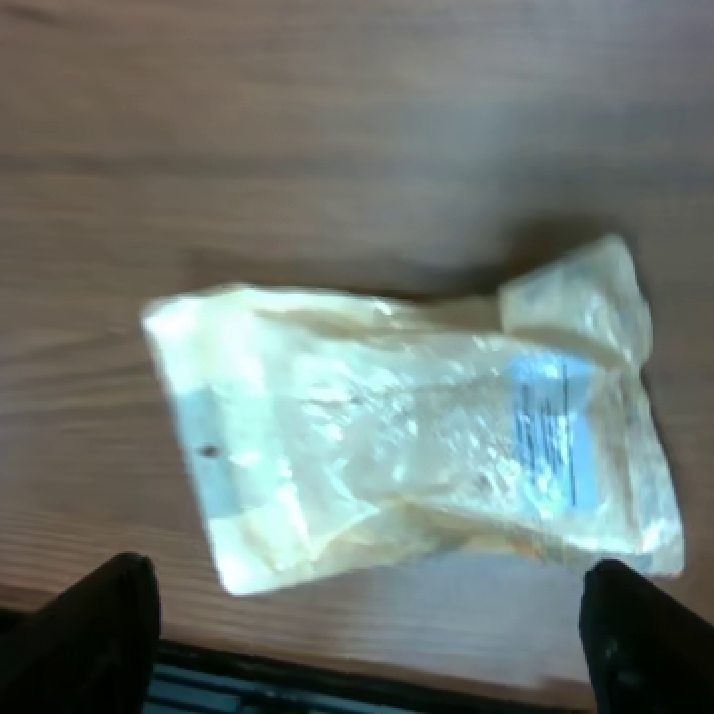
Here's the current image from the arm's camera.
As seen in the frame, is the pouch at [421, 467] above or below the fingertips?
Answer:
above
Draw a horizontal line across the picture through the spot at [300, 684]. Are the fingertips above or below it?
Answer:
above
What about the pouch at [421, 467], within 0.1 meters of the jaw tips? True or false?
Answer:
false
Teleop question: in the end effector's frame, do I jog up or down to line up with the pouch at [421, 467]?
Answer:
down
